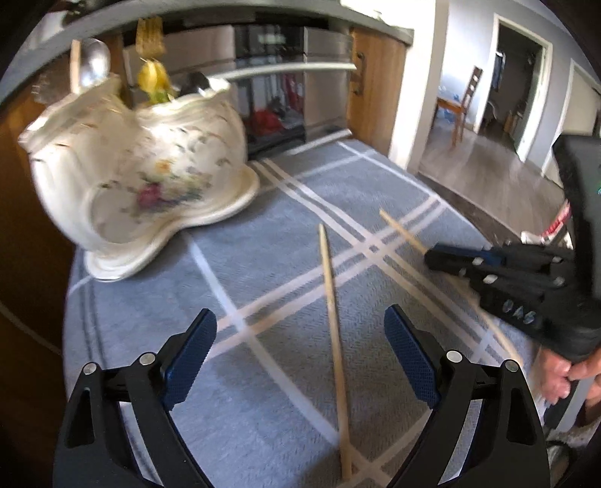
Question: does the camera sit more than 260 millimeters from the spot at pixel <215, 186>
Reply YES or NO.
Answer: NO

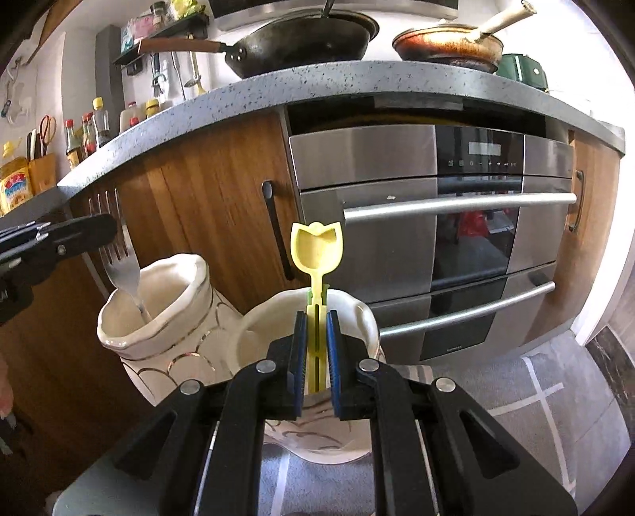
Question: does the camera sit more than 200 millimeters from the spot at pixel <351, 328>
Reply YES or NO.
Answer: NO

